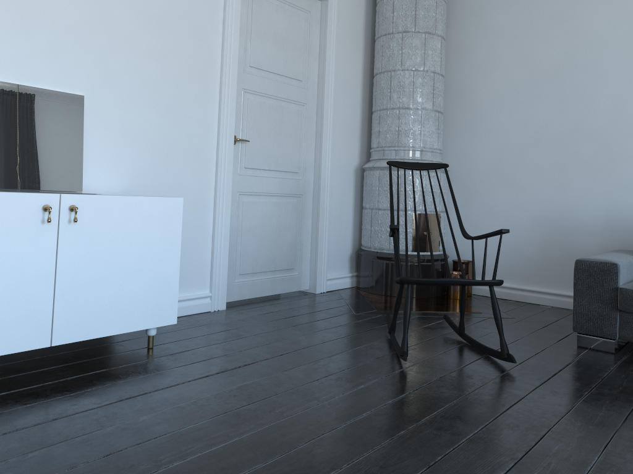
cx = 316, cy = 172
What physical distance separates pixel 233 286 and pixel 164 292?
1.17 m

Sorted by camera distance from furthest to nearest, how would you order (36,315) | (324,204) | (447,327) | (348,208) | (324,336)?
(348,208) > (324,204) > (447,327) > (324,336) > (36,315)

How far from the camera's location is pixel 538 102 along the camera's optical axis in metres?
4.32

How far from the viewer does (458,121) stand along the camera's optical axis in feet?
15.6

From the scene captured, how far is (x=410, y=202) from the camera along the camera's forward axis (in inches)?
170

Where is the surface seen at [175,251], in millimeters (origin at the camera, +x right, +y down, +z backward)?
(-681, 383, -2624)

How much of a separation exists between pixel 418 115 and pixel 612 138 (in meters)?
1.42

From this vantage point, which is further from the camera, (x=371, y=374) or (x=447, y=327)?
(x=447, y=327)

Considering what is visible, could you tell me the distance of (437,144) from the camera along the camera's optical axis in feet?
14.7

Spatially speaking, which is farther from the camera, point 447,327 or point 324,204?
point 324,204

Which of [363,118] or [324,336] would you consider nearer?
[324,336]

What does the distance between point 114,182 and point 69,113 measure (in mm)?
437

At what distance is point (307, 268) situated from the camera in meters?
4.31

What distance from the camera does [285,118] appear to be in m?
4.10

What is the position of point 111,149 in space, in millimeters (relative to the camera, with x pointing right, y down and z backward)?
(-1119, -127, -2972)

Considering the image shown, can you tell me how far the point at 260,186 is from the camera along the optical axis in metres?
3.91

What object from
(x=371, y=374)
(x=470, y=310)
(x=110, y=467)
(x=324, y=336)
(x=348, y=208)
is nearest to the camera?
(x=110, y=467)

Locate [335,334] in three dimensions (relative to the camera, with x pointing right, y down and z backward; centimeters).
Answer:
(11, 90, -303)

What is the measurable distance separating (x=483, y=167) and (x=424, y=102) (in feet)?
2.48

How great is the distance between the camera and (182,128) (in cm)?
333

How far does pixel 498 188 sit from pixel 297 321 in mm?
2147

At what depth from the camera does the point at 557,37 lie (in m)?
4.25

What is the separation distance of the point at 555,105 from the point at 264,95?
225cm
